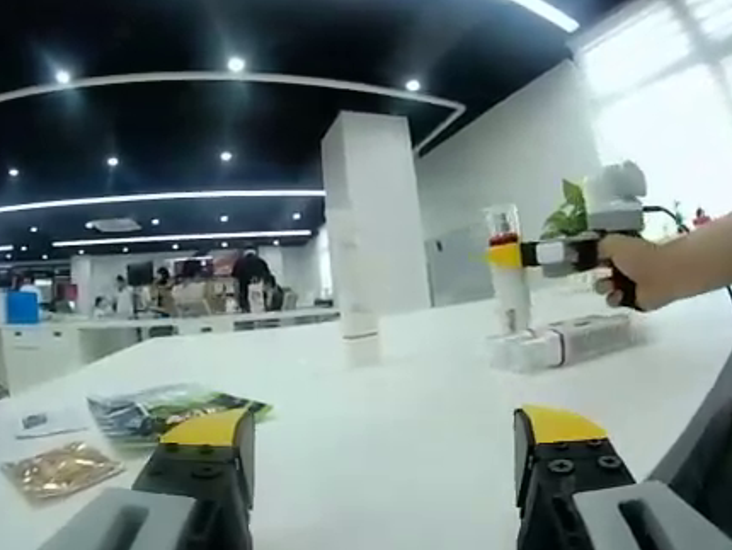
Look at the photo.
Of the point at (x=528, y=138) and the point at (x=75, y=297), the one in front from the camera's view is the point at (x=528, y=138).
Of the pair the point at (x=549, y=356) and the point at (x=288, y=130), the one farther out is the point at (x=288, y=130).
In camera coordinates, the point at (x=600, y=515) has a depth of 0.05 m.
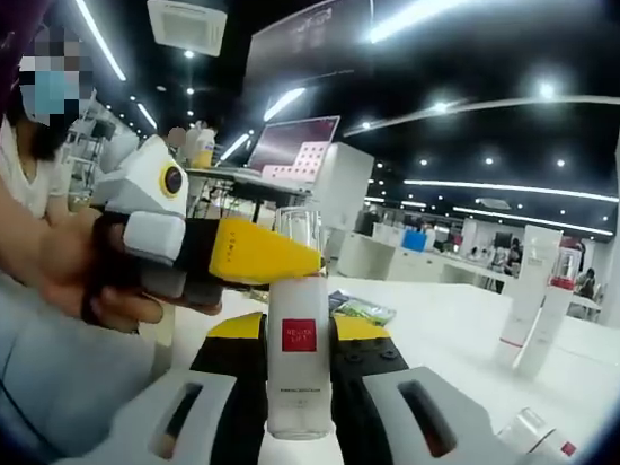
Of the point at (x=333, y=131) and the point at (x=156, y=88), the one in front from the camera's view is the point at (x=333, y=131).
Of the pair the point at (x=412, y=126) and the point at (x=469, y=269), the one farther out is the point at (x=412, y=126).
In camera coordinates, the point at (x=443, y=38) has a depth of 1.43 m.
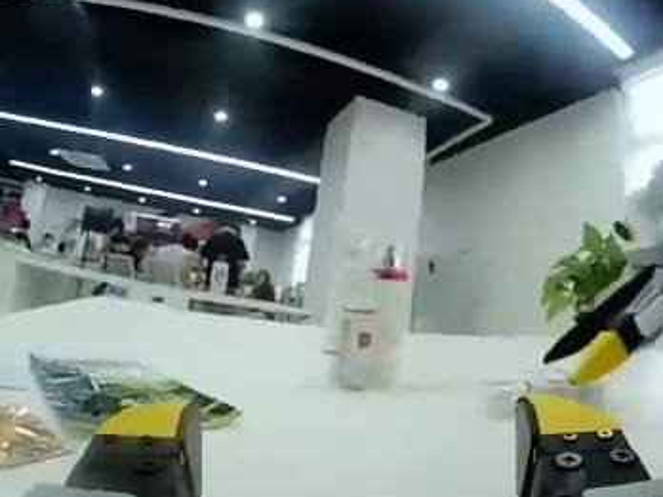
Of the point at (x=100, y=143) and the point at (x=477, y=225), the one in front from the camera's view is the point at (x=477, y=225).
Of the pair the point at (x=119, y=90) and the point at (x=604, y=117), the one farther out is the point at (x=119, y=90).
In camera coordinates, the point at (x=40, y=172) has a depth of 4.78 m.
